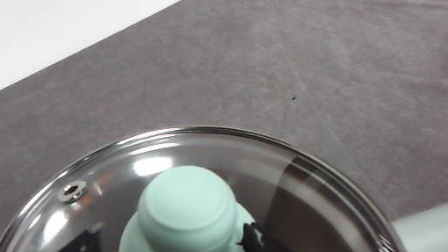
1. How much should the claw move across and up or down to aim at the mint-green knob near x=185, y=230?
2 millimetres right / 7 millimetres up
